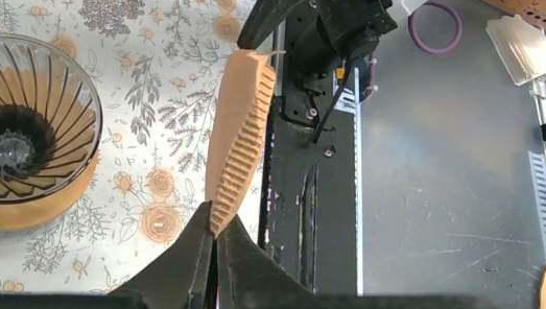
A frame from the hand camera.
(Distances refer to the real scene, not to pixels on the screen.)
How far off is the point at (70, 228) from the point at (419, 15)?
=> approx. 62.5 cm
Next: the point at (190, 69) or the point at (419, 15), which is closer to the camera?
=> the point at (190, 69)
How far off is the point at (491, 100) from the point at (73, 264)?
=> approx. 68.4 cm
